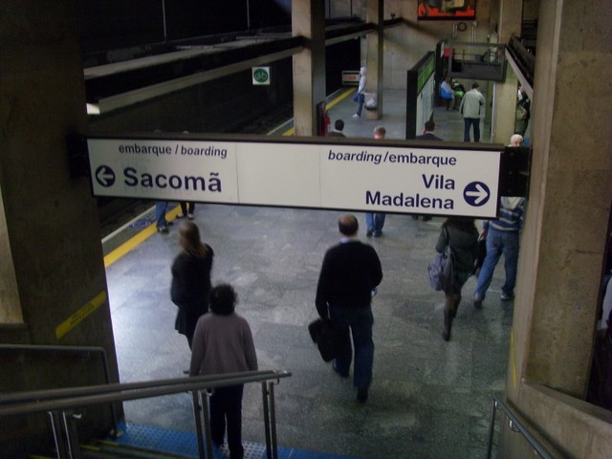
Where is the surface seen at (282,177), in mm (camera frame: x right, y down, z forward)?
(-140, -311, 3869)

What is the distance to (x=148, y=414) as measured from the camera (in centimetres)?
507

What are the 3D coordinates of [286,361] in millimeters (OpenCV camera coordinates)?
(-172, 1160, 5688)

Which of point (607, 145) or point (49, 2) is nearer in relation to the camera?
point (607, 145)

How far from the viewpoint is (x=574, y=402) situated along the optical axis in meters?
3.16

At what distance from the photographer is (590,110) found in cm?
293

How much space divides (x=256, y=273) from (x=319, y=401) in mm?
2597

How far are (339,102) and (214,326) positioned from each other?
1766 centimetres

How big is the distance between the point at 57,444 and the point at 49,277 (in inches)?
52.9

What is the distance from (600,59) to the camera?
2.85m

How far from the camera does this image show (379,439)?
464cm

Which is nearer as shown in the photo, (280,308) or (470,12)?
(280,308)

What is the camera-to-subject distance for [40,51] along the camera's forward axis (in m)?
3.74

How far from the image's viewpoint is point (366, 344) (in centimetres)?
499

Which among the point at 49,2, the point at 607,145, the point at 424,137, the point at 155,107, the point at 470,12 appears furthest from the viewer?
the point at 470,12

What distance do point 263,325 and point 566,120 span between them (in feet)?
12.9

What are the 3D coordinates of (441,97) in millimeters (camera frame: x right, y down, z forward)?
(3881, -3799, 18625)

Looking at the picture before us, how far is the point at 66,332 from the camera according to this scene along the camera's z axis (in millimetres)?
4219

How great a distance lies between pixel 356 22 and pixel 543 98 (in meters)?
16.7

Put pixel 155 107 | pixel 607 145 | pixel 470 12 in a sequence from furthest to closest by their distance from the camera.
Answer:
1. pixel 470 12
2. pixel 155 107
3. pixel 607 145

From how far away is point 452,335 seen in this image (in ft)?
19.8

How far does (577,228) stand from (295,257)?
5.05 m

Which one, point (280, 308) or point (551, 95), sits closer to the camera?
point (551, 95)
